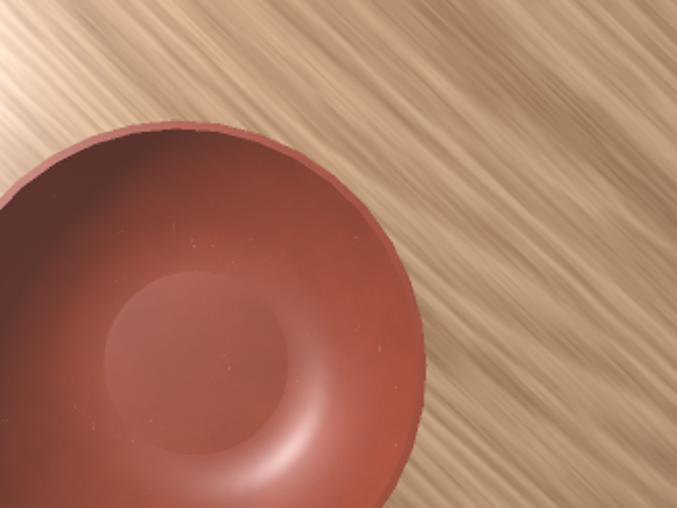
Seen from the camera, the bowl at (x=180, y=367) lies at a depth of 32.4 centimetres.
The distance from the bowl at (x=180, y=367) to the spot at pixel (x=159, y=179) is 7.7 centimetres.
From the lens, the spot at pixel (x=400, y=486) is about 32.7 centimetres away.
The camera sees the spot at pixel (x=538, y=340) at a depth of 33.4 centimetres.
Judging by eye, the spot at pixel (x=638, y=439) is 33.2 centimetres from the camera.
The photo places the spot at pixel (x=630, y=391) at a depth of 33.3 centimetres.
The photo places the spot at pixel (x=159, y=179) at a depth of 31.1 centimetres.
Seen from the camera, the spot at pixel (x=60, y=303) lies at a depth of 31.8 centimetres.
